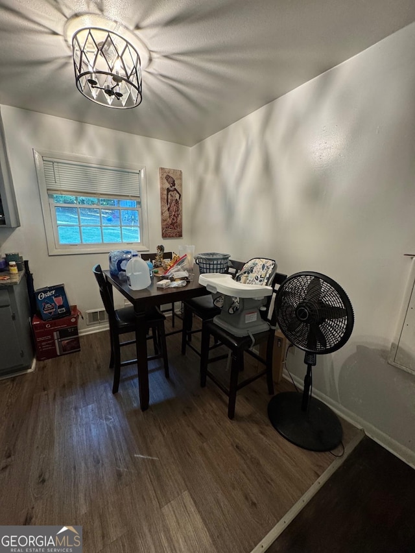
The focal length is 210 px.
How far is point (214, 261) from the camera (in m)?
1.700
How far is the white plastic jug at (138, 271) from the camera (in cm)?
149.5
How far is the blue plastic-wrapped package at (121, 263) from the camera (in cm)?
188.7
